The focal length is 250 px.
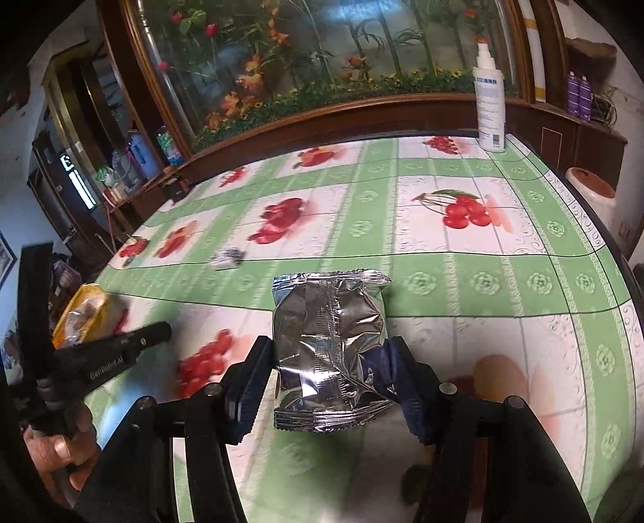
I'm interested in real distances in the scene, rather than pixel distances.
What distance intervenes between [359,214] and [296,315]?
0.156m

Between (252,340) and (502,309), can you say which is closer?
(502,309)

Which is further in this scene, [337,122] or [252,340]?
[337,122]

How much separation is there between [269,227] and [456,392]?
0.254 m

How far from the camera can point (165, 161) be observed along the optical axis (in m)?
1.195

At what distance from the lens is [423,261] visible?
0.590 ft

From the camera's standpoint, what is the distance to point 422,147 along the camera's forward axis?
32.4cm

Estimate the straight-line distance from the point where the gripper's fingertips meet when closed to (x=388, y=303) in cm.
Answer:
5.7

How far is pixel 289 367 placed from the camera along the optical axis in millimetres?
105

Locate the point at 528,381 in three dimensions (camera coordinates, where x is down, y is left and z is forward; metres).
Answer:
(0.060, -0.115, 0.098)

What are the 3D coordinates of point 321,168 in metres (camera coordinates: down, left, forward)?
(-0.166, 0.011, 0.354)

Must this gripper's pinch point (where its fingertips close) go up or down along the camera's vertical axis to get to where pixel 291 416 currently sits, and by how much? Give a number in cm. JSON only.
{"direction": "down", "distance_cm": 2.5}

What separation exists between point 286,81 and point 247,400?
1.249 meters

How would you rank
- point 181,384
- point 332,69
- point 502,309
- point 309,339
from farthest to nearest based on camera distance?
point 332,69, point 181,384, point 502,309, point 309,339

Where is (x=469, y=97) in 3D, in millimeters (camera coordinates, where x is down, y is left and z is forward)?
(-729, -574, 686)

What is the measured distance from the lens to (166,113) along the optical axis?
94.3 centimetres

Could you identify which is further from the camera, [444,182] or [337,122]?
[337,122]

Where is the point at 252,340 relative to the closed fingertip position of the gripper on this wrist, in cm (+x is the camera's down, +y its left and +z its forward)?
(1.0, 5.8, 4.5)

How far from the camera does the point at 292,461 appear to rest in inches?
4.30

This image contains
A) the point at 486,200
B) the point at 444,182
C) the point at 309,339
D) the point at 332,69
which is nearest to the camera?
the point at 309,339

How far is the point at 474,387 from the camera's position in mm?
110

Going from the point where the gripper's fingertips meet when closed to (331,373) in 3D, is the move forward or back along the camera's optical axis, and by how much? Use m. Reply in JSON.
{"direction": "back", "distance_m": 0.028}

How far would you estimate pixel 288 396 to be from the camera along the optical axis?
3.95 inches

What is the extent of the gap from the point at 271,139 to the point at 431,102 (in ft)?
2.434

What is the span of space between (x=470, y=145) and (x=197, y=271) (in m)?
0.430

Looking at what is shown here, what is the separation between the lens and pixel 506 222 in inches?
7.18

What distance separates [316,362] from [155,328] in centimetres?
17.3
